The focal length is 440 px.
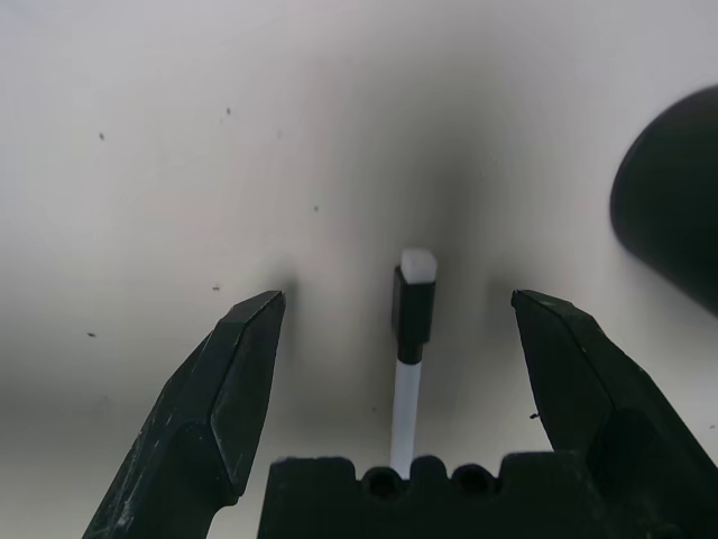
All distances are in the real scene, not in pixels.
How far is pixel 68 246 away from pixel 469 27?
5.00 inches

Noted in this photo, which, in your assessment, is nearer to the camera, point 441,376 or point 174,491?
point 174,491

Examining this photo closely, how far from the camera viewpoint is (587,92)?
12.6 centimetres

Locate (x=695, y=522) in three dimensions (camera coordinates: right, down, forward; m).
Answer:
(0.050, 0.037, 0.064)

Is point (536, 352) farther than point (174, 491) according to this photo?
Yes

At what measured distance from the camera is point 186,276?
13.7 cm

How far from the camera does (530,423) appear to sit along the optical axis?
0.186m

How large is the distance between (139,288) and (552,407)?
4.72 inches

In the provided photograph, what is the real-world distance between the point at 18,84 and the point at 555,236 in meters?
0.158

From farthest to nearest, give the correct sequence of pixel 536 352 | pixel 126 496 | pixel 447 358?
pixel 447 358
pixel 536 352
pixel 126 496

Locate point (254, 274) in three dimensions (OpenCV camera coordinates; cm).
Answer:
(-3.1, 0.2, 14.0)

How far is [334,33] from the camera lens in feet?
0.367

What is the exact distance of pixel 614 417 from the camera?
0.077 metres

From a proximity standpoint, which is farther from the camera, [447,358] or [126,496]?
[447,358]

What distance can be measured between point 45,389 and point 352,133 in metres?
0.134

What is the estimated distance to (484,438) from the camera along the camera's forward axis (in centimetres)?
18.6

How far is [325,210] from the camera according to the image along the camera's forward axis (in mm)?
133

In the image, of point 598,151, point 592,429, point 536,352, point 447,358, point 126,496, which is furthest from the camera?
point 447,358

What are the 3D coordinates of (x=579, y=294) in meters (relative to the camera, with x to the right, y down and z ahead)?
(0.081, 0.010, 0.158)

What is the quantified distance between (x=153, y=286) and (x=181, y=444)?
0.077 m

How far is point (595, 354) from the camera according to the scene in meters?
0.088

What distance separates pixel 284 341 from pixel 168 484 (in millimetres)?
85

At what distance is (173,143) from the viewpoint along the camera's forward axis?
0.391ft
